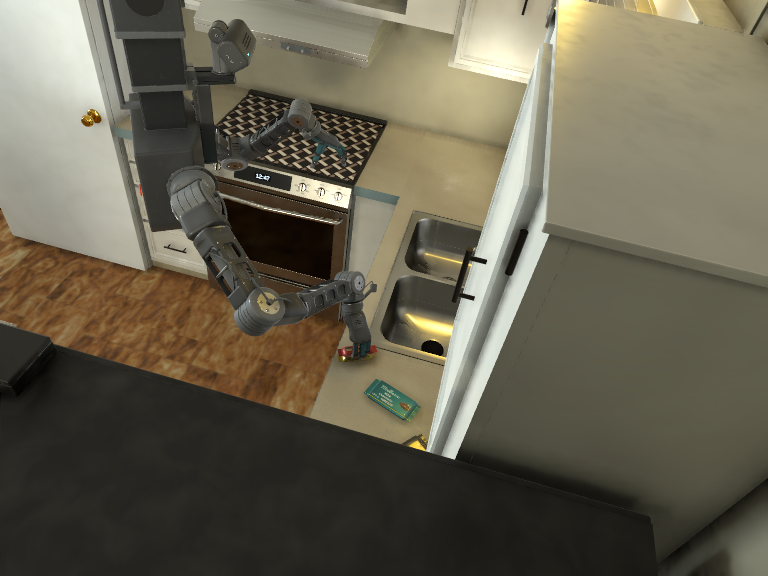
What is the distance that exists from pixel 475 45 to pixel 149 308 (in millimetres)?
2110

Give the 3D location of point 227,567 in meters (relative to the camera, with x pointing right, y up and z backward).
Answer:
(-0.149, -0.266, -0.526)

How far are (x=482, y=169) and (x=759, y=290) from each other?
7.655 ft

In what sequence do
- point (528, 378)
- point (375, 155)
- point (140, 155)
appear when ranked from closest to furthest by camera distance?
point (528, 378), point (140, 155), point (375, 155)

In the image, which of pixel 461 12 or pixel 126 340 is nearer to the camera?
pixel 461 12

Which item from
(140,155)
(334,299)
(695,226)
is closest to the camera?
(695,226)

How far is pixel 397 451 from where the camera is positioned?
0.63 m

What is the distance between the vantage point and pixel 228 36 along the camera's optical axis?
135.1cm

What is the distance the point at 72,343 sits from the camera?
9.089ft

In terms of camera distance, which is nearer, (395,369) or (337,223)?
(395,369)

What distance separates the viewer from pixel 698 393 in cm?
50.6

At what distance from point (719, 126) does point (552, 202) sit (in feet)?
0.92

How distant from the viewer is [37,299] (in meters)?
2.94

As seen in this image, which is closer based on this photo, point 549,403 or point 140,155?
point 549,403

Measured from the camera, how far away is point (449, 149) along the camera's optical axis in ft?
9.09

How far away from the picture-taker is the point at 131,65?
1316mm

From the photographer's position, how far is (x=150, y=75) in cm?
134.6

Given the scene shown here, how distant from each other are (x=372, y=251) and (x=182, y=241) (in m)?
1.08

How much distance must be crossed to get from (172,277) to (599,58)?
114.56 inches

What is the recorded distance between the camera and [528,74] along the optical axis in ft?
7.43

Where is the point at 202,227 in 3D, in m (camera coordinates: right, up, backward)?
(-0.448, 0.149, -1.365)

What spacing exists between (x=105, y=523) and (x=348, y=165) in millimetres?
2156

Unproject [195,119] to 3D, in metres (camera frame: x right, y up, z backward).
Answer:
(-0.517, 0.462, -1.516)
